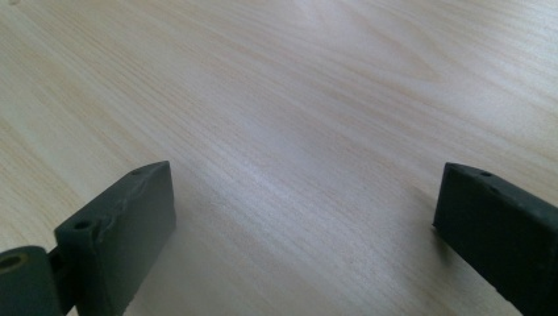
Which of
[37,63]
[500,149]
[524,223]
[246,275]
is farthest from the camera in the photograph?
[37,63]

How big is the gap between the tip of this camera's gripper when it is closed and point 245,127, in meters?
0.031

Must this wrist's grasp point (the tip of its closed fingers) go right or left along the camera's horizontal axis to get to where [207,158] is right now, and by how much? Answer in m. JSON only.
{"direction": "left", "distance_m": 0.037}

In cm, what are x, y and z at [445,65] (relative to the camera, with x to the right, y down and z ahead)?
(8.0, -4.4, 13.6)

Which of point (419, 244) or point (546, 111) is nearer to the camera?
point (419, 244)

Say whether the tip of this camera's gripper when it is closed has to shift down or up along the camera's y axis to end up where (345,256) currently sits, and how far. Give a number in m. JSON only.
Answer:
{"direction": "down", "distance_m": 0.027}

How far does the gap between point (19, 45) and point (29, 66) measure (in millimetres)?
17

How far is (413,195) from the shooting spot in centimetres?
10.8

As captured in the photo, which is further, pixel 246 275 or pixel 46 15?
pixel 46 15

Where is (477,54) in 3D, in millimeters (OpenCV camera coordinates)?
(97, -50, 139)

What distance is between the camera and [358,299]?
0.092m

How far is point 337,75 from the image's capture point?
0.133 meters

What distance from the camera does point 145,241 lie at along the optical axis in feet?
0.231

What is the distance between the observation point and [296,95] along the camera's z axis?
12.8 cm

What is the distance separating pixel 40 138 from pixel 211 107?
0.230 feet

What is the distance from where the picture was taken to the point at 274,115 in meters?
0.124

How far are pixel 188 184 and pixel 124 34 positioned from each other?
0.093 m

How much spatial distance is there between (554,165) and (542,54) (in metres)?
0.063

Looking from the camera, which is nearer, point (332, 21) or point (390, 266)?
point (390, 266)

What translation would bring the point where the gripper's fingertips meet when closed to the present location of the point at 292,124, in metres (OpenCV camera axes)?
(-0.003, -0.021, 0.009)

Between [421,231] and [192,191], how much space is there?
0.085m

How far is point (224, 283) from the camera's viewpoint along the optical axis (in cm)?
9.3

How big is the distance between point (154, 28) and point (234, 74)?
5.4 centimetres

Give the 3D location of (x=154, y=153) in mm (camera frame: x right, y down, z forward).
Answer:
(-50, -2, 115)

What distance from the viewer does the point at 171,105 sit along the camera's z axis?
0.125 m

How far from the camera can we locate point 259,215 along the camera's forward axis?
4.11 inches

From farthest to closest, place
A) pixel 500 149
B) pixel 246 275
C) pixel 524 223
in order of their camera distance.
pixel 500 149 → pixel 246 275 → pixel 524 223
